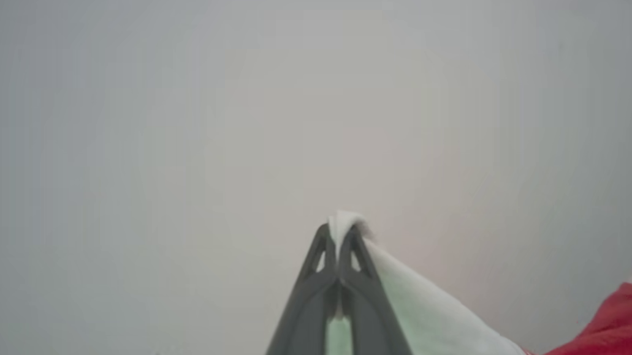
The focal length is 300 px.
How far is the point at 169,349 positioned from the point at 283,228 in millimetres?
147

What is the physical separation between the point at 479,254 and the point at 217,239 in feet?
0.911

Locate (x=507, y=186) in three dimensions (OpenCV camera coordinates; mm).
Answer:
(224, 10, 331)

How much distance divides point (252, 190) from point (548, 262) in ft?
1.199

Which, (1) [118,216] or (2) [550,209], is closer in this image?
(1) [118,216]

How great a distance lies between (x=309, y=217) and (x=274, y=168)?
0.056 metres

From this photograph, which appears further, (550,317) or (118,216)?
(550,317)

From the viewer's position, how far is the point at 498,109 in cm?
34.8

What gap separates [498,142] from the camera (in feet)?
1.136

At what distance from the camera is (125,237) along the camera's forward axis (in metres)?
0.263

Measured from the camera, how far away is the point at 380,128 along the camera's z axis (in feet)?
1.023

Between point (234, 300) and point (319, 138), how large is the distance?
0.170m

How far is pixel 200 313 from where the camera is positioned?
27.7 centimetres

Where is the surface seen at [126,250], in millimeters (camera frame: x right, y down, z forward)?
(-159, 62, 263)

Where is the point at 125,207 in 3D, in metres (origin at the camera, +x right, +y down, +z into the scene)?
(-0.161, 0.025, 0.267)

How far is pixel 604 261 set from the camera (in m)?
0.362

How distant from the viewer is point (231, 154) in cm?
27.9

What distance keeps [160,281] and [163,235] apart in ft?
0.133

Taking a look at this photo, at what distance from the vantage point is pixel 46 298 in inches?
10.00

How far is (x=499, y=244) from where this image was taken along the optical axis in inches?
12.91
